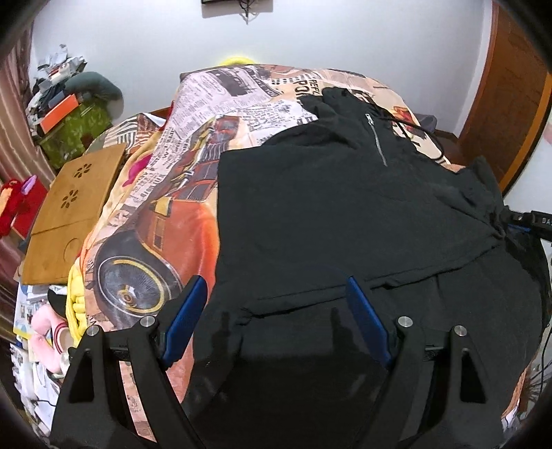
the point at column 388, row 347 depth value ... 6.1 cm
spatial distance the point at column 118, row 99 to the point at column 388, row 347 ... 180.4 cm
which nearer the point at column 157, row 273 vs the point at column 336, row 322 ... the point at column 336, row 322
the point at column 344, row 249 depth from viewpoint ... 20.9 cm
